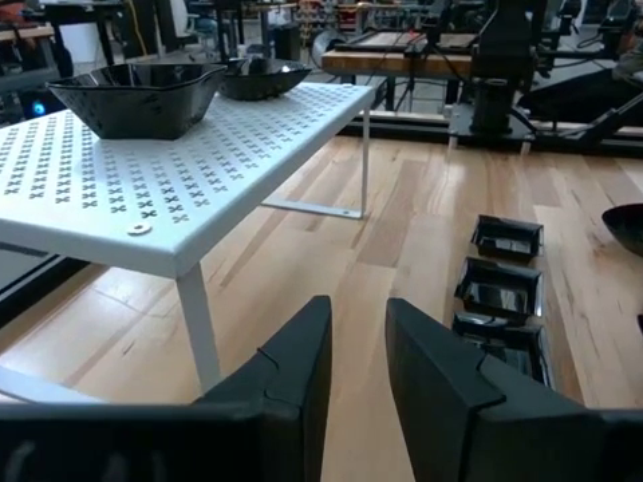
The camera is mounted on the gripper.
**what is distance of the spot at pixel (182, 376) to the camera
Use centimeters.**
28.6

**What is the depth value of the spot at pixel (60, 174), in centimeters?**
22.8

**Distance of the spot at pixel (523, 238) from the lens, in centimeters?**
42.0

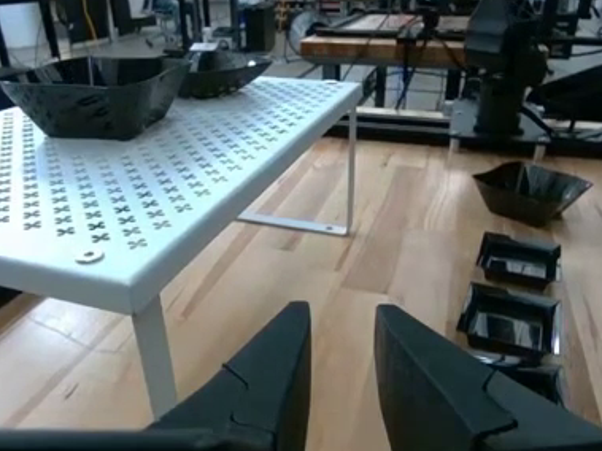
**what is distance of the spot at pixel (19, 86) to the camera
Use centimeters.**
27.6

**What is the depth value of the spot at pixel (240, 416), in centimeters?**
5.9

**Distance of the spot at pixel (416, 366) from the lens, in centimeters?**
7.8

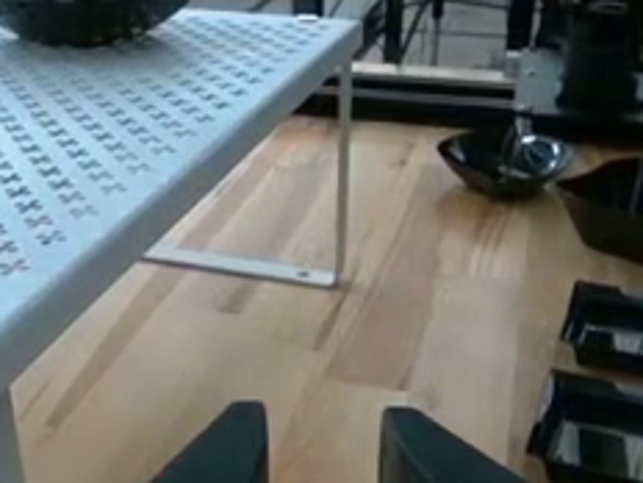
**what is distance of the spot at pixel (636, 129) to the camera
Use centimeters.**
69.6

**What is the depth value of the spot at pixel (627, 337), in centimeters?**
43.3

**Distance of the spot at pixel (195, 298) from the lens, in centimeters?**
46.8

